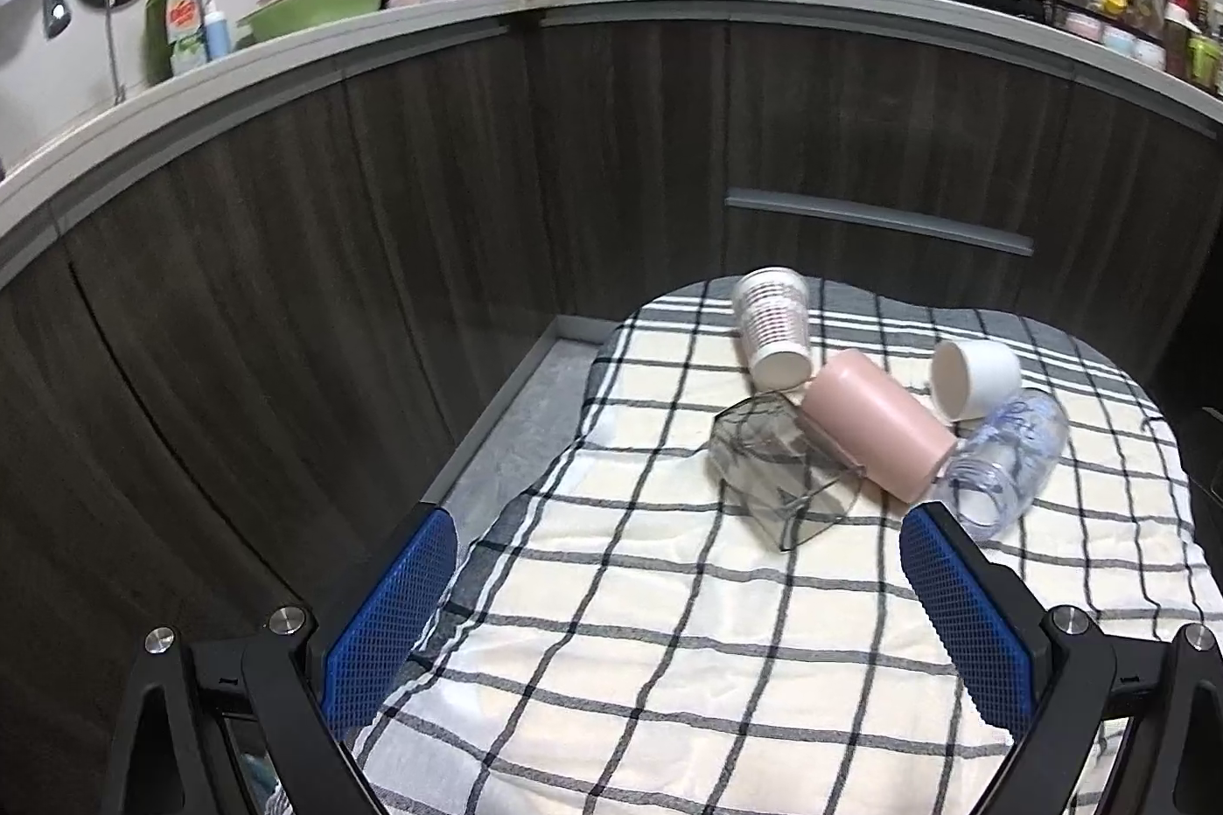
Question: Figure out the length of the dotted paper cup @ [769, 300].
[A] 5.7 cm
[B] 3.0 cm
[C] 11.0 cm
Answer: C

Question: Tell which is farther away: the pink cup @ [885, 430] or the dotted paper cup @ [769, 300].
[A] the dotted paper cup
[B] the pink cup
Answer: A

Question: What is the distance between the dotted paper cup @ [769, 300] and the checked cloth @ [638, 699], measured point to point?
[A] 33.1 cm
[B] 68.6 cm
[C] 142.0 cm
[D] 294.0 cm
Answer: A

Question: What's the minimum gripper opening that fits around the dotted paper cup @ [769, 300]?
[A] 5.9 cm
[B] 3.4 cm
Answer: A

